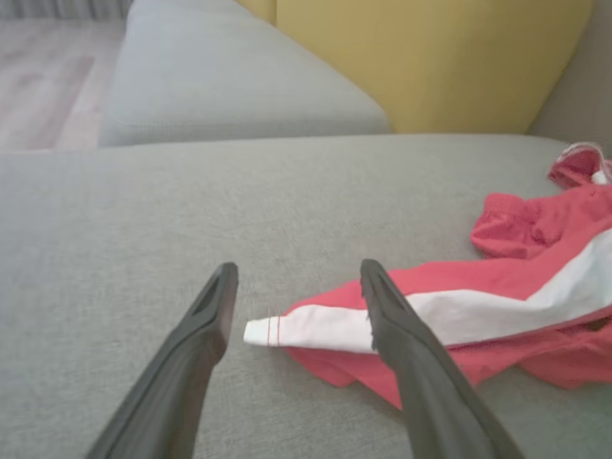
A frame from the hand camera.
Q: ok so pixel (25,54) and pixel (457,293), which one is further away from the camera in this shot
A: Pixel (25,54).
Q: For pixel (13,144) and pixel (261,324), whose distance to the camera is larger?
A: Pixel (13,144).
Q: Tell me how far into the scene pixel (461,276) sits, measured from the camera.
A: Around 0.209 metres.
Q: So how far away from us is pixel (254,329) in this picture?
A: Around 0.163 metres.
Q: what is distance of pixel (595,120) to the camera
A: Around 0.621 metres.
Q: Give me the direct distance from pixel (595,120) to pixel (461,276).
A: Around 0.677 metres.
